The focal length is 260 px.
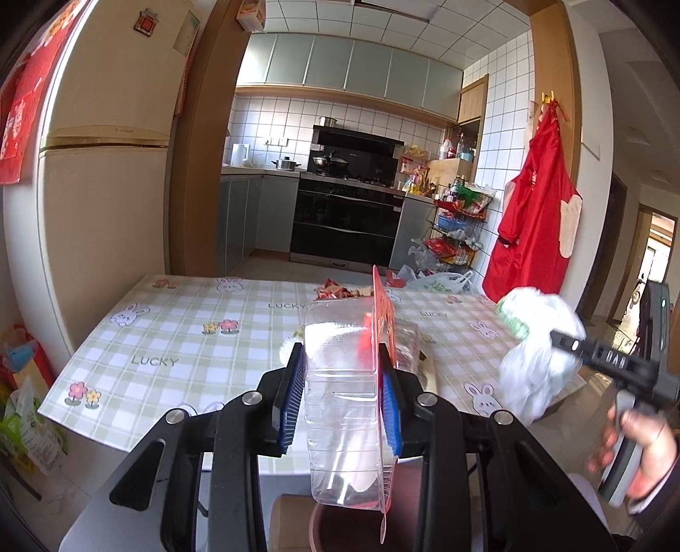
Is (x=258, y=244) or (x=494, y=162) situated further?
(x=258, y=244)

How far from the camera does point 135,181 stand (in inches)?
20.23

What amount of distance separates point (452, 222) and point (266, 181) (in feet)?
4.952

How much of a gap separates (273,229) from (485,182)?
1.784 m

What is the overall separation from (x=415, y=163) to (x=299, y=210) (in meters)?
1.305

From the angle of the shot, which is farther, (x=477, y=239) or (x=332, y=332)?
(x=477, y=239)

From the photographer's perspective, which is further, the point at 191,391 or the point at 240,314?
the point at 240,314

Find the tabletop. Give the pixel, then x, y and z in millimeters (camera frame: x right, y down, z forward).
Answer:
[178, 335], at (-310, 104, 436)

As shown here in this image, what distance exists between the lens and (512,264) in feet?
3.307

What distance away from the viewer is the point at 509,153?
1295 mm

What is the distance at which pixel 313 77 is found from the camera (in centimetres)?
187.0

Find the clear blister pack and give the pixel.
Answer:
(344, 407)

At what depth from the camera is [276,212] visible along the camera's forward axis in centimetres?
215.7

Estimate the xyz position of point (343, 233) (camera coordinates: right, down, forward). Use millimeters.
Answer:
(50, -427, 2261)

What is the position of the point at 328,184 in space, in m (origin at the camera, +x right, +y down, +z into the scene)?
(-0.077, -0.814, 2.084)

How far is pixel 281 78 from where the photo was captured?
1.861 meters

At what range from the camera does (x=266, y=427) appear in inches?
2.79

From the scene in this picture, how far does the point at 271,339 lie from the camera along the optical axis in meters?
0.498

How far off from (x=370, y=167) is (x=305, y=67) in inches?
47.90
